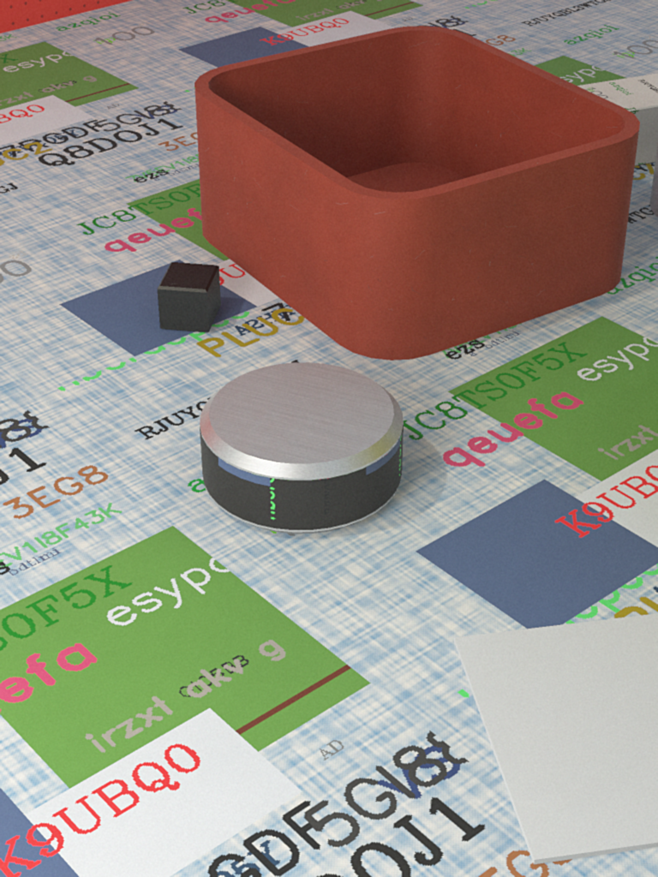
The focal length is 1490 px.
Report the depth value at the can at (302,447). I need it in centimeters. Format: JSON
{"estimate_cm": 59.7}
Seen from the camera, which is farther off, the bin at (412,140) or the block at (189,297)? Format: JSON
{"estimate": "bin"}
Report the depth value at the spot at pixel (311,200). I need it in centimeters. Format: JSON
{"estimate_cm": 71.1}
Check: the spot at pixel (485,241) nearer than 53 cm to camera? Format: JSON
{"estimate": false}
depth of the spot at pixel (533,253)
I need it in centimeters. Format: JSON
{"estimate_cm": 73.0}
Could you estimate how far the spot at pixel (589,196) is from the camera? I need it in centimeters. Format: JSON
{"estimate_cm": 73.3}
